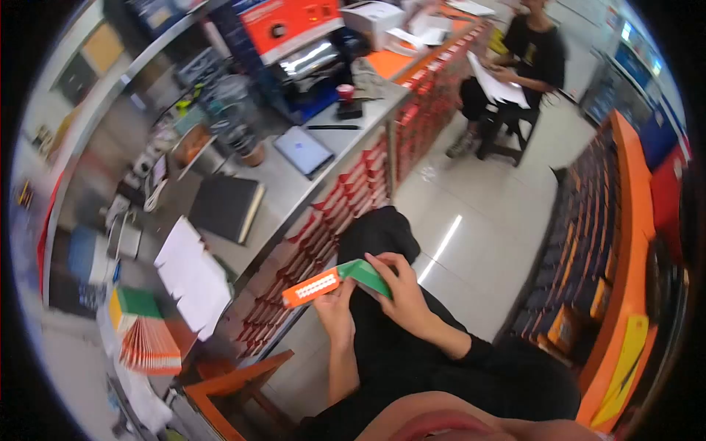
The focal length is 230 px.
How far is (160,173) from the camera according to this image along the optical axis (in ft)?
1.908

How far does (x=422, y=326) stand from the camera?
1.054 ft

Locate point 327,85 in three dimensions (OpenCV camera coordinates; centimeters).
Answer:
(-7.2, -33.4, 49.3)

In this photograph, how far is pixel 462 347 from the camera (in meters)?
0.314

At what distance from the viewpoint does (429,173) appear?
1350 mm

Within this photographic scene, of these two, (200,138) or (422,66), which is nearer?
(200,138)

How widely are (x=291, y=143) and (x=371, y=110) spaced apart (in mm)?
212

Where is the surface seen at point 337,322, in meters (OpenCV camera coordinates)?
(-0.030, 0.169, 0.337)

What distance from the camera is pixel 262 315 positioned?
0.765 meters

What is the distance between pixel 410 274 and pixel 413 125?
2.396ft

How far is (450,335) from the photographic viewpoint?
323 mm

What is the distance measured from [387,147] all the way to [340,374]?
28.56 inches

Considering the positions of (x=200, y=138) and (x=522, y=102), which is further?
(x=522, y=102)

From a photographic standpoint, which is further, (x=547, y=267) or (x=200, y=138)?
(x=547, y=267)

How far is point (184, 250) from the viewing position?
1.428ft

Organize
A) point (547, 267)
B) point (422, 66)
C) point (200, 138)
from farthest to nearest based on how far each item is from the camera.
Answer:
point (547, 267)
point (422, 66)
point (200, 138)

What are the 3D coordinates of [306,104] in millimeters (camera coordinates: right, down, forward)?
(-121, -276, 487)

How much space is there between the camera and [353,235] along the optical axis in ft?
1.890

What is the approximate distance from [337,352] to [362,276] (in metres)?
0.141

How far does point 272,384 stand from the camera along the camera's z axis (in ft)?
3.318

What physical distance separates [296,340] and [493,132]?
5.798 feet

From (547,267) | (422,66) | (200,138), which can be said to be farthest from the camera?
(547,267)

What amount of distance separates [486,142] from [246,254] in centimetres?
147.1
